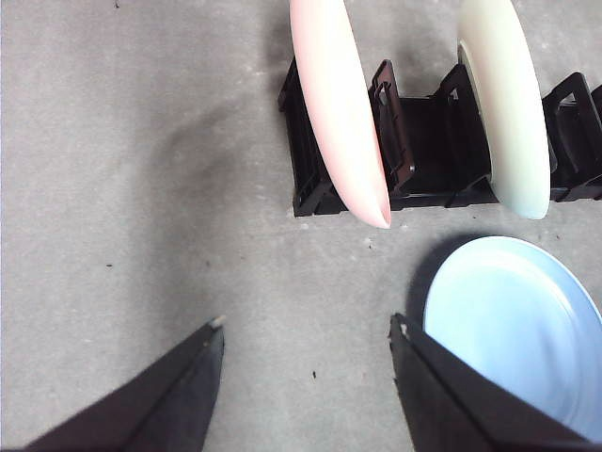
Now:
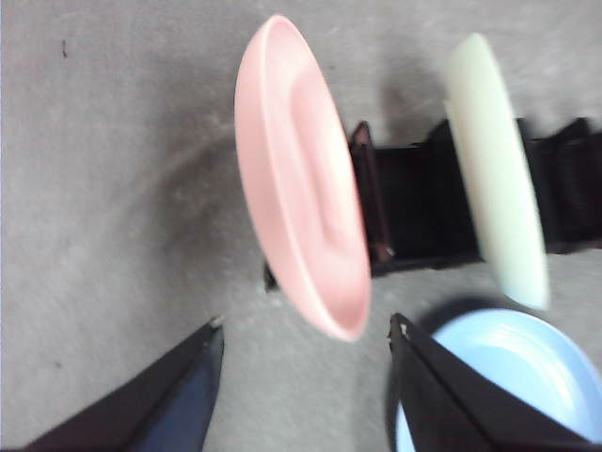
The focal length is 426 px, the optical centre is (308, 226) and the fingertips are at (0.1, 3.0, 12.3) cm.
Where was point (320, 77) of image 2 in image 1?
[348, 25]
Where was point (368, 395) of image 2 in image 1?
[386, 309]
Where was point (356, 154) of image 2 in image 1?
[376, 98]
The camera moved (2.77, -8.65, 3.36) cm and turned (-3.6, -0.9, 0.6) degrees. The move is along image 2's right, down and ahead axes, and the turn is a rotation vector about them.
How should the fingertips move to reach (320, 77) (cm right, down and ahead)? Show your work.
Match in image 1: (348, 25)
Lens distortion: small
With the camera's turn undone = (348, 25) rotated by (3.6, 0.9, -0.6) degrees = (354, -10)
Parallax in y = -10 − 77 = -87 px
Pixels from centre = -10 − 226 = -236 px
Depth = (focal length × move down − pixels from centre × move ahead) / parallax = (426 × (-8.65) − (-236) × 3.36) / (-87) = (-3684.9 − (-792.96)) / (-87) = -2891.94 / (-87) = 33.2 cm
Right of the camera = (x − centre x) × depth / focal length = (320 − 308) × 33.2 / 426 = 0.9 cm
Down from the camera = (y − centre y) × depth / focal length = (77 − 226) × 33.2 / 426 = -11.6 cm
Offset = (right, down, depth) − fingertips = (0.9, -11.6, 33.2) − (0.1, 3.0, 12.3) = (0.8, -14.6, 20.9) cm
Between the fingers? no
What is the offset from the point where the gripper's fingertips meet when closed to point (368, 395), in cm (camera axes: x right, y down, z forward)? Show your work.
Match in image 1: (386, 309)
Lens distortion: small
With the camera's turn undone = (386, 309) rotated by (3.6, 0.9, -0.6) degrees = (393, 281)
Parallax in y = 281 − 395 = -114 px
Pixels from centre = 281 − 226 = 55 px
Depth = (focal length × move down − pixels from centre × move ahead) / parallax = (426 × (-8.65) − 55 × 3.36) / (-114) = (-3684.9 − 184.8) / (-114) = -3869.7 / (-114) = 33.9 cm
Right of the camera ≈ 4.8 cm
Down from the camera ≈ 13.3 cm
Offset = (right, down, depth) − fingertips = (4.8, 13.3, 33.9) − (0.1, 3.0, 12.3) = (4.7, 10.3, 21.6) cm
Between the fingers? no
